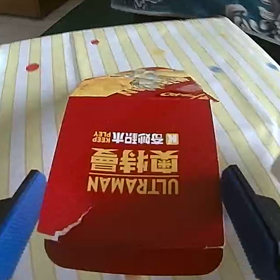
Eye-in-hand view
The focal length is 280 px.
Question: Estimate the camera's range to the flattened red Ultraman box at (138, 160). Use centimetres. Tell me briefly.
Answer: The flattened red Ultraman box at (138, 160) has a depth from the camera of 11.7 cm.

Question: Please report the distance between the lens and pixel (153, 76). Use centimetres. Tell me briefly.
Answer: Seen from the camera, pixel (153, 76) lies at a depth of 16.6 cm.

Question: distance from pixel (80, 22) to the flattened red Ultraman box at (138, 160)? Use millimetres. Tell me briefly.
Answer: Going straight from pixel (80, 22) to the flattened red Ultraman box at (138, 160) covers 1191 mm.

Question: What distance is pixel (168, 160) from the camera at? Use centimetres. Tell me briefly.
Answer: The camera sees pixel (168, 160) at a depth of 11.7 cm.

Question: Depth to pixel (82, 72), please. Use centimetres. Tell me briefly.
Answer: The distance from the camera to pixel (82, 72) is 26.4 cm.

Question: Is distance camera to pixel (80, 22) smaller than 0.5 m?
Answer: no

